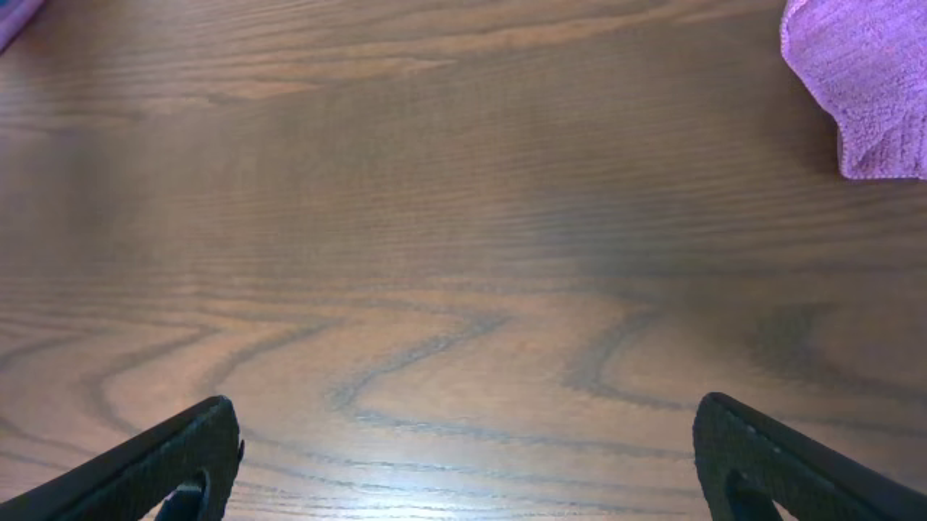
### Is the purple cloth at (x=855, y=41) positioned to the left or right of the gripper in this frame? Answer in JSON.
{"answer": "right"}

### Is the gripper going to be short of the purple cloth at (x=855, y=41) even after moving 300 millimetres in the direction it points? Answer in JSON.
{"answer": false}

### To get the purple cloth at (x=855, y=41) straight ahead of the gripper, up or down in its camera view? Answer in JSON.
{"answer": "up"}

